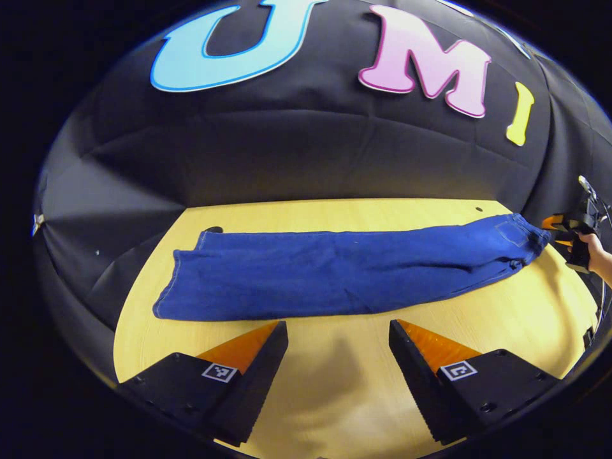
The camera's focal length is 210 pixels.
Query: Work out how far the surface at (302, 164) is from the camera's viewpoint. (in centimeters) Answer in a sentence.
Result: The surface at (302, 164) sits about 43.6 centimeters away.
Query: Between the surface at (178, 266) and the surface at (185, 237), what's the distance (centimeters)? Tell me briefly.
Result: Roughly 11.3 centimeters in a straight line.
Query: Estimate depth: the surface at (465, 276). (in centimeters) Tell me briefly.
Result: 27.0 centimeters.
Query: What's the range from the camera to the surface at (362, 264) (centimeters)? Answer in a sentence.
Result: Its depth is about 31.0 centimeters.
